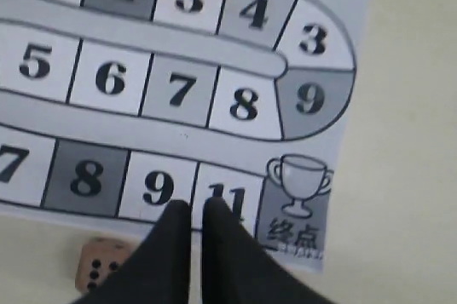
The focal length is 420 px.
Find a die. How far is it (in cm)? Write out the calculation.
Location: (103, 255)
Edges: (75, 283), (117, 240)
Size in the image = √((117 - 75)² + (283 - 240)²) = 60 px
True size ≈ 3.5 cm
Depth = focal length · true size / size in the image = 420 · 3.5 / 60 = 24.5 cm
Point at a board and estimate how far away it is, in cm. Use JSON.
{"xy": [100, 83], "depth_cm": 27.4}
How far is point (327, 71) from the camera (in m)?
0.295
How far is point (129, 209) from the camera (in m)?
0.271
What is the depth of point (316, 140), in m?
0.291
